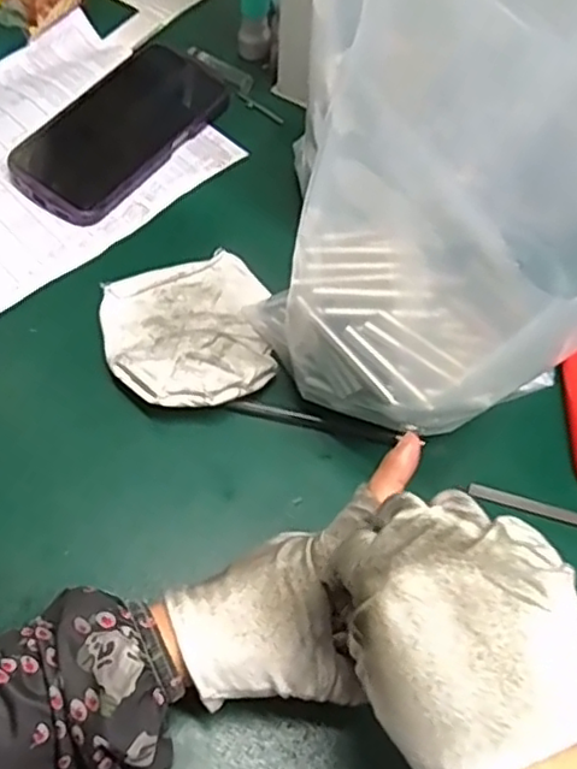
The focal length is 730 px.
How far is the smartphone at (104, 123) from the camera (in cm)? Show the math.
Edge pixels: (35, 203), (198, 61)
Real size across the view ≈ 15.4 cm
Size in the image = √((198 − 35)² + (203 − 61)²) = 216 px
Distance from the camera = focal length × real size ÷ size in the image = 730 × 15.4 ÷ 216 = 52.0 cm
